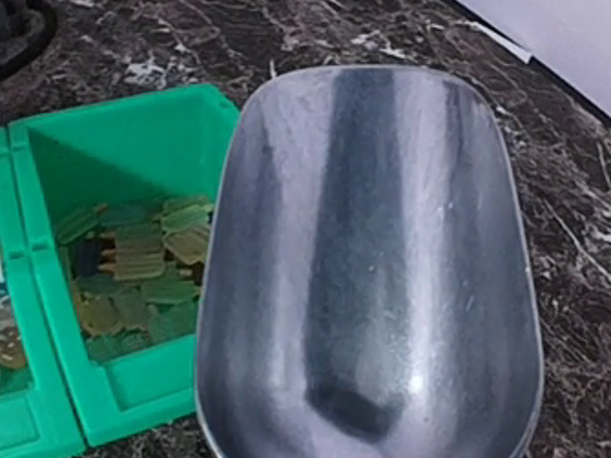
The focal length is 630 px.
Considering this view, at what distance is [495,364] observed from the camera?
0.10 m

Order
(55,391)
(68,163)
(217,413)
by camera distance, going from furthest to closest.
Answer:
(68,163), (55,391), (217,413)

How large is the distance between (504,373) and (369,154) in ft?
0.18

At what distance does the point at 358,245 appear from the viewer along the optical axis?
4.85 inches

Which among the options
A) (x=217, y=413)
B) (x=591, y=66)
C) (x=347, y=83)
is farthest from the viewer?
(x=591, y=66)

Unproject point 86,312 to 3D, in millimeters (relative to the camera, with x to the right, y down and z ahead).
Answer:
(-112, 42, 306)

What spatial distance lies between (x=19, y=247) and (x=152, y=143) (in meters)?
0.13

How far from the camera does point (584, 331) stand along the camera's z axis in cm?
39.5

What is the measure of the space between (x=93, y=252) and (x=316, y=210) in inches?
9.50

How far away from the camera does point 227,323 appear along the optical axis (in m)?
0.11

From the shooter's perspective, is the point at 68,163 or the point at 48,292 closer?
the point at 48,292

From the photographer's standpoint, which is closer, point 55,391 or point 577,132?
point 55,391

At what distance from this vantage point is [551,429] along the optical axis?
1.179 feet

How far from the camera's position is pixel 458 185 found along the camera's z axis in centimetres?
12.5

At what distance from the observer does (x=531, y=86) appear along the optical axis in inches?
19.24

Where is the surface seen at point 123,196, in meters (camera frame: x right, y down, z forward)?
(-0.108, -0.019, 0.358)

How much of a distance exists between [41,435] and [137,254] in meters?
0.14

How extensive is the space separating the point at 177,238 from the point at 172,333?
68 mm

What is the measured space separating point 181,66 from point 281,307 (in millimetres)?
363

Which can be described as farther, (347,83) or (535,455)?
(535,455)

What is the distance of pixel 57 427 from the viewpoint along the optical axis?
207 millimetres

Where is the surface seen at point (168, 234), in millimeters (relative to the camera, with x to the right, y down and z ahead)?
(-78, 3, 352)

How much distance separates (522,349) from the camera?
0.325 ft
